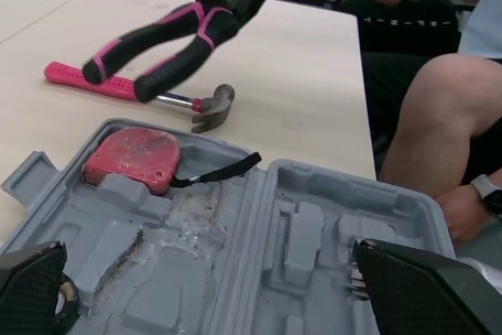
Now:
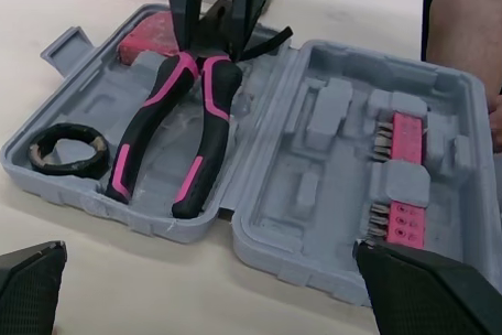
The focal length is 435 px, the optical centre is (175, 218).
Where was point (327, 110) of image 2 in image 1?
[302, 241]
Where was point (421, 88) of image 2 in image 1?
[383, 208]
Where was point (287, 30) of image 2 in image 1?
[256, 155]
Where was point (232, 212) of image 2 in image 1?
out of view
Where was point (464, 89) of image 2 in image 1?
[424, 212]
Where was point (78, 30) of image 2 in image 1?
[41, 155]
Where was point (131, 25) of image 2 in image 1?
[95, 143]
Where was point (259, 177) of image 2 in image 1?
[243, 327]
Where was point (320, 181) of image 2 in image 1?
[304, 323]
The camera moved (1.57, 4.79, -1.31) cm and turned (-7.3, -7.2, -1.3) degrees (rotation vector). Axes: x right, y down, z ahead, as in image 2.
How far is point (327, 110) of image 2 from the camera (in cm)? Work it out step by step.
In image 1: (302, 241)
Lens distortion: small
With the camera's turn undone = (302, 241) rotated by (7.3, 7.2, 1.3) degrees = (364, 189)
Disparity in y = 189 - 110 = 79 px
Pixels from centre = 189 - 218 = -29 px
Depth = (focal length · move down - pixels from centre · move ahead) / disparity = (435 · 4.79 - (-29) · (-1.31)) / 79 = (2083.65 - 37.99) / 79 = 2045.66 / 79 = 25.9 cm
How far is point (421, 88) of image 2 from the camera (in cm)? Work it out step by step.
In image 1: (383, 208)
Lens distortion: too large to triangulate
Depth ≈ 29.0 cm
